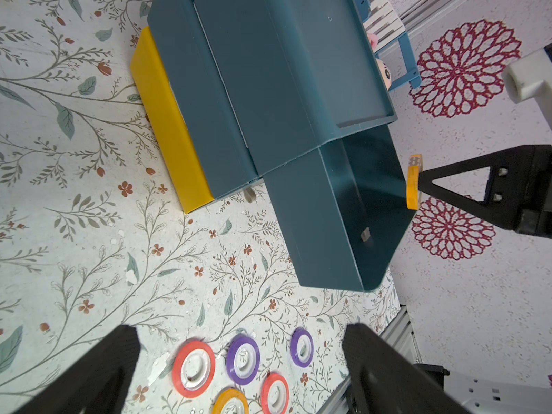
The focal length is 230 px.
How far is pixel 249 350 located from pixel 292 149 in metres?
0.282

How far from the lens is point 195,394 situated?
10.26 inches

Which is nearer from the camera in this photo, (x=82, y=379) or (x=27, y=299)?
(x=82, y=379)

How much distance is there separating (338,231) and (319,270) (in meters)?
0.039

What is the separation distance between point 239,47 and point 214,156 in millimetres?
93

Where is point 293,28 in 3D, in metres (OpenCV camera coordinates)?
(0.011, -0.113, 0.159)

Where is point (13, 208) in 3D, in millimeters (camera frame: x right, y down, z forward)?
(-241, 2, 183)

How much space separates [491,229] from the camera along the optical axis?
65.0cm

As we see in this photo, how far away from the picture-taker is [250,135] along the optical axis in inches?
7.65

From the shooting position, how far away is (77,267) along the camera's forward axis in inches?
8.23

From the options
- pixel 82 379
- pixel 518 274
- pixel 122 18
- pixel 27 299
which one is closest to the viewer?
pixel 82 379

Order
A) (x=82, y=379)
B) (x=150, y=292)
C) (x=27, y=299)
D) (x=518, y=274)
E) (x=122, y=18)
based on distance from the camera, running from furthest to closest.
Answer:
(x=518, y=274) > (x=122, y=18) > (x=150, y=292) > (x=27, y=299) > (x=82, y=379)

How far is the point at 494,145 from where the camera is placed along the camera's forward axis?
0.633 metres

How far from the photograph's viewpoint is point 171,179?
11.84 inches

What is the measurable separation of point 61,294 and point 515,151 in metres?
0.442

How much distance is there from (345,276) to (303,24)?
0.180 metres

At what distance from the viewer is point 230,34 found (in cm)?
17.8

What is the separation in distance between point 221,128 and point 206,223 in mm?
153

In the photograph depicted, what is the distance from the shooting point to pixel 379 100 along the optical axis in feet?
0.900

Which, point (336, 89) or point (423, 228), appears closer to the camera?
point (336, 89)

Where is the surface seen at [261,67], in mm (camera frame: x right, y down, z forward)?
(-12, -97, 170)

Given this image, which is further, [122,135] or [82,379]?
[122,135]

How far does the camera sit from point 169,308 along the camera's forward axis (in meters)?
0.264
